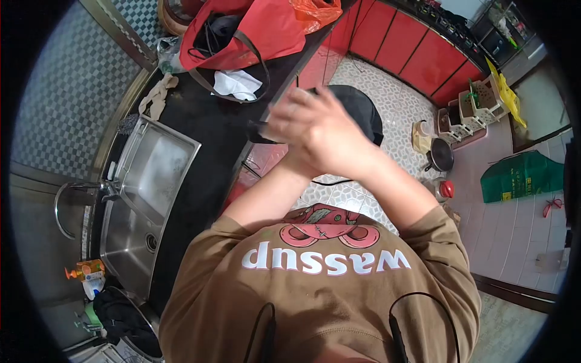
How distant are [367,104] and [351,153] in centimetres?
11.4

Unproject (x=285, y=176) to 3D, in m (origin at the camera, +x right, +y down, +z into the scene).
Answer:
(-0.013, -0.013, 0.298)

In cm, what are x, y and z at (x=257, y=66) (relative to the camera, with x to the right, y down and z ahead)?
(-13.0, -41.7, 55.4)

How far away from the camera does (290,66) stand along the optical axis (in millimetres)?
553

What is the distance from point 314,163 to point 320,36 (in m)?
0.688

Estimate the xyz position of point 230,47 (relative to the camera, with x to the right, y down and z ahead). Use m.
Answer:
(-0.158, -0.339, 0.348)

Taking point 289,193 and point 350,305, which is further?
point 289,193

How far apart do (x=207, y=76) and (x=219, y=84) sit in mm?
63

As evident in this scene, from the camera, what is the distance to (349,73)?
4.614 feet

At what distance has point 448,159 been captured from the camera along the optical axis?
1224mm

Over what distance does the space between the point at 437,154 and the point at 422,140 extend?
20.5 cm

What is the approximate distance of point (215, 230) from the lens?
0.945ft

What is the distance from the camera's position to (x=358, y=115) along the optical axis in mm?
252

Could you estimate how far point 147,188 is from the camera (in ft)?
1.990

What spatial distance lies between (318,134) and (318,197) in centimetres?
115.9

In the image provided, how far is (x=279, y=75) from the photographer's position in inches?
21.52

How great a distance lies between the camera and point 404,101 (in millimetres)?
1355

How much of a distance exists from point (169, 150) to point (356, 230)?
76.5 centimetres

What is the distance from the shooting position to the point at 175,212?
0.493 m
